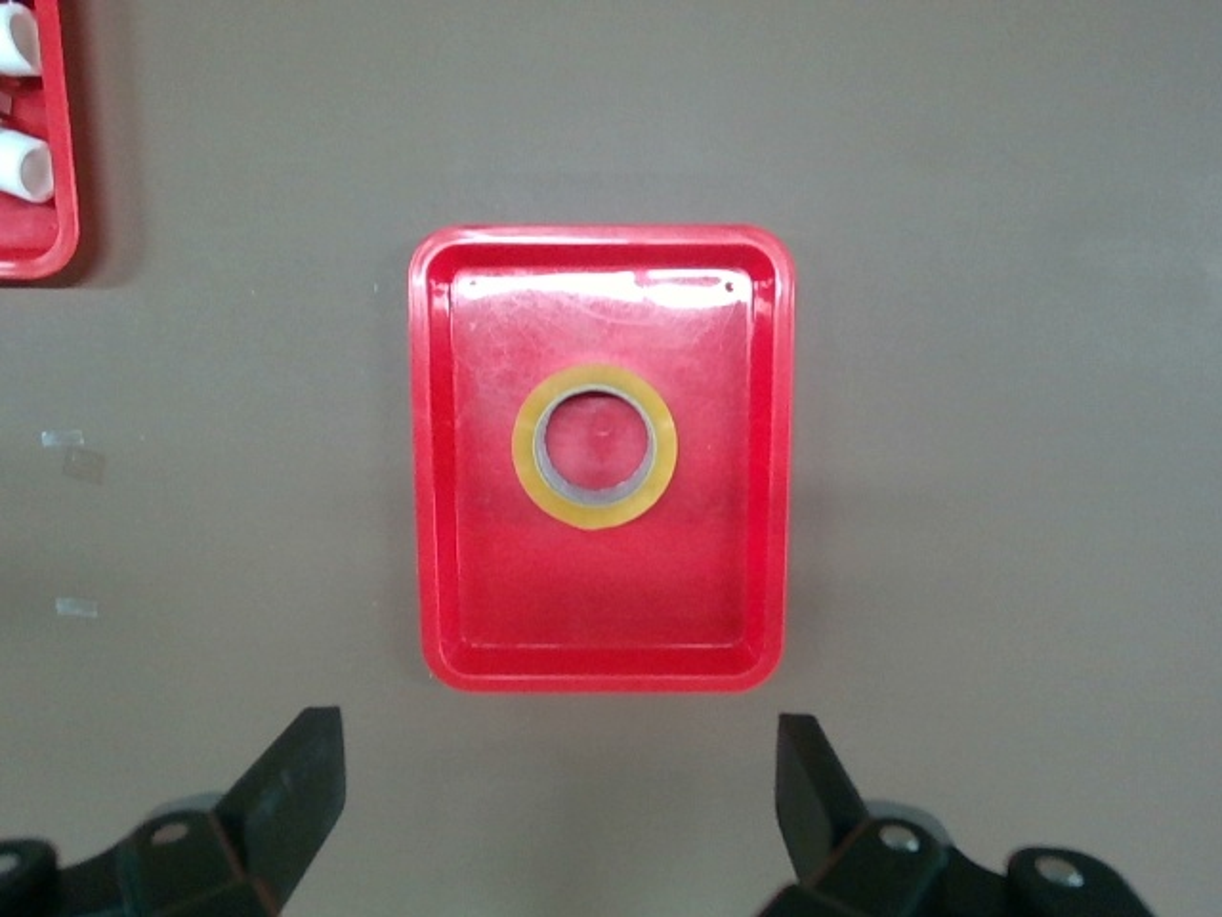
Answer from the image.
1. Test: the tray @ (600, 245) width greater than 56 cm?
No
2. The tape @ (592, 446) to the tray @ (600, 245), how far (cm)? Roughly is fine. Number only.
14
